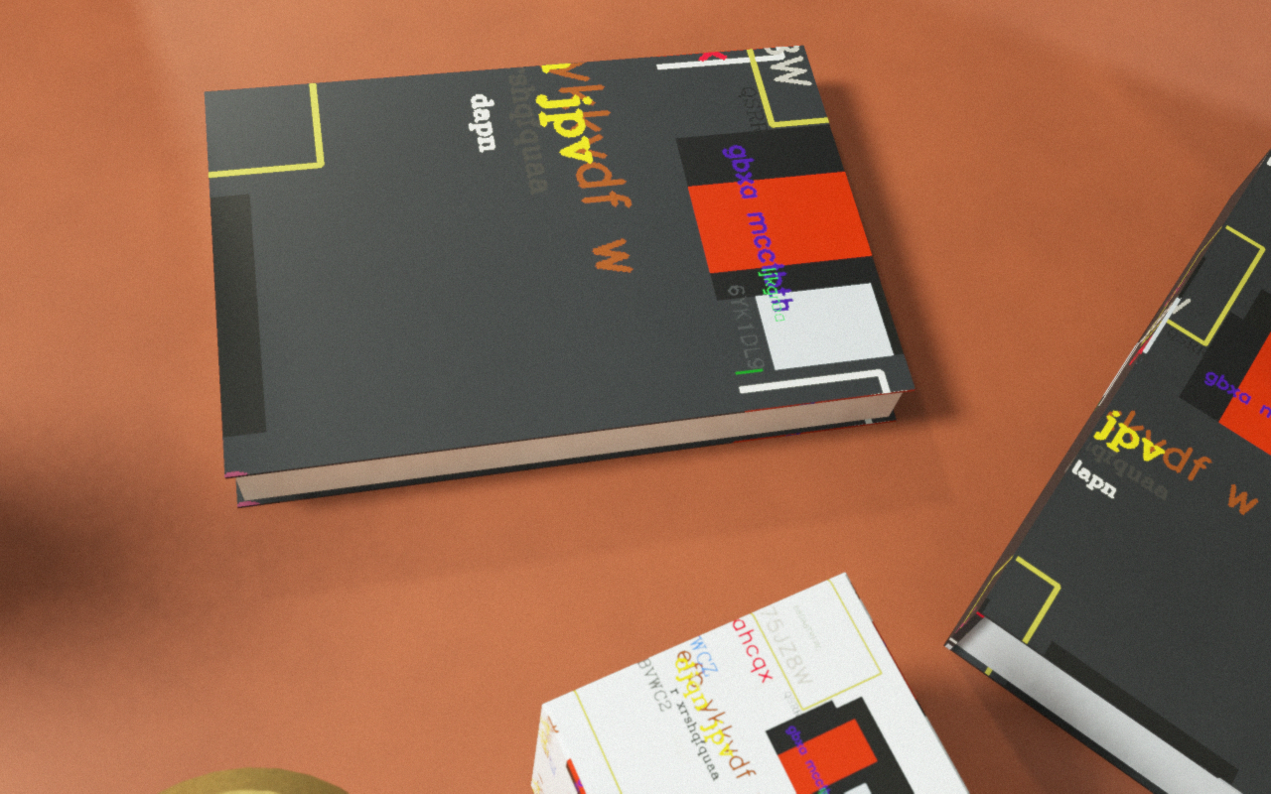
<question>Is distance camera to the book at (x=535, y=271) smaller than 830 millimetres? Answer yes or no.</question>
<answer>yes</answer>
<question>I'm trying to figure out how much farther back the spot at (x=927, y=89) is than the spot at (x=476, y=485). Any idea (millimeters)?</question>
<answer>83 millimetres</answer>
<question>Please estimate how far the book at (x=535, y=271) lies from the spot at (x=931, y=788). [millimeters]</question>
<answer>179 millimetres</answer>
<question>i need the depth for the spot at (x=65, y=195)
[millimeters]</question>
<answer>383 millimetres</answer>
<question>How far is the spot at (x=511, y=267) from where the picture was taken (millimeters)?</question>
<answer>363 millimetres</answer>
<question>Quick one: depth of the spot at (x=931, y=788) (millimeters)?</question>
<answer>250 millimetres</answer>
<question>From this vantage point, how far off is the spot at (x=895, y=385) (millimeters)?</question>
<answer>357 millimetres</answer>
